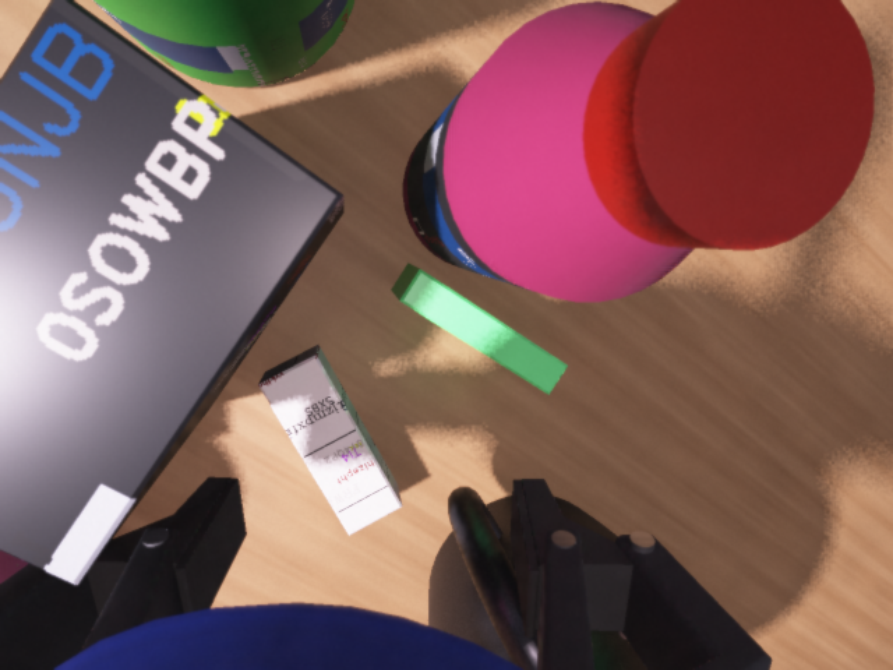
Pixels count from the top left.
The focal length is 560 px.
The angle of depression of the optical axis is 75°.
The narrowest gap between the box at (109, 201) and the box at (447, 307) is 26 mm.
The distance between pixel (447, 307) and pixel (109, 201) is 95 mm.
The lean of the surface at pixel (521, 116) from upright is 26°.
